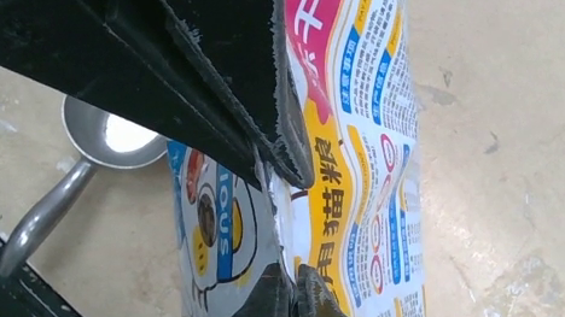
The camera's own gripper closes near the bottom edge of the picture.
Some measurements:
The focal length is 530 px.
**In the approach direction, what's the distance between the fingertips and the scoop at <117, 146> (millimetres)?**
Around 227mm forward.

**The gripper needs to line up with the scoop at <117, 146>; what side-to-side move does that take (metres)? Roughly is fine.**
My estimate is 0.13m to the left.

